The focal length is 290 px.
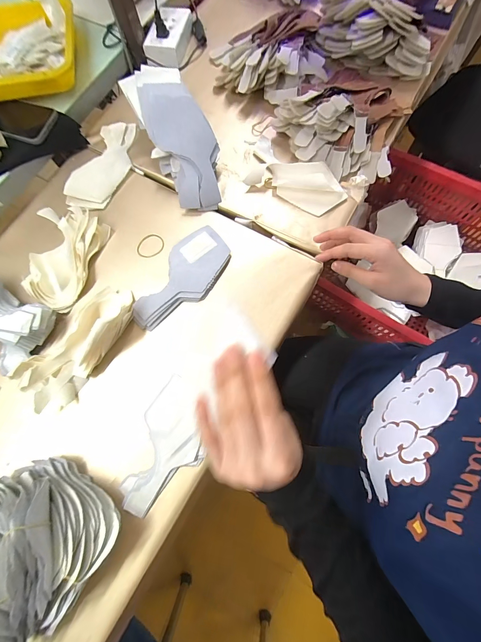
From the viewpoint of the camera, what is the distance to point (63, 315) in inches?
18.63

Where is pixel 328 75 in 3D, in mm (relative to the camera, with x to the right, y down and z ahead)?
(172, -477, 572)

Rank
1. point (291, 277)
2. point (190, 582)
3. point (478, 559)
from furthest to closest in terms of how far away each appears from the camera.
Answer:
point (190, 582) → point (291, 277) → point (478, 559)

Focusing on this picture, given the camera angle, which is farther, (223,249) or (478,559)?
(223,249)

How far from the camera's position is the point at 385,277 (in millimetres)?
372

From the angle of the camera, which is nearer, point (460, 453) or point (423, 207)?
point (460, 453)

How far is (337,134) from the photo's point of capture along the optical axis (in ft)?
1.599

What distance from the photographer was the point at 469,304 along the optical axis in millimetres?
388

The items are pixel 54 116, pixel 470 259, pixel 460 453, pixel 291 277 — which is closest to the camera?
pixel 460 453

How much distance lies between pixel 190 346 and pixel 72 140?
457 millimetres

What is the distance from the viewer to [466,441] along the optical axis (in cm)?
22.7

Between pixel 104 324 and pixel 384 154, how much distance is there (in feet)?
1.774

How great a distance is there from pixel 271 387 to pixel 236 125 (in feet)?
1.807

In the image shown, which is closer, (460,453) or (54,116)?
(460,453)

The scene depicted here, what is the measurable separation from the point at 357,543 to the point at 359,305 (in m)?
0.437

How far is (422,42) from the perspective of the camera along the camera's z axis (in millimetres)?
525

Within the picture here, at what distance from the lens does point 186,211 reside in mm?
515

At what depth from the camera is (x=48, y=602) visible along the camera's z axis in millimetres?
329

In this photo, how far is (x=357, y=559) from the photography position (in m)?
0.263

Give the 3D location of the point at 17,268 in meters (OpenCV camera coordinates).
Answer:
(-0.394, -0.093, 0.518)

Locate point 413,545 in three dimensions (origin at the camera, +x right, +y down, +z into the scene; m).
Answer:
(0.119, 0.155, 0.202)

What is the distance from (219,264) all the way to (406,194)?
632mm

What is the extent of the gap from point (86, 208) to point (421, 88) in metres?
0.661
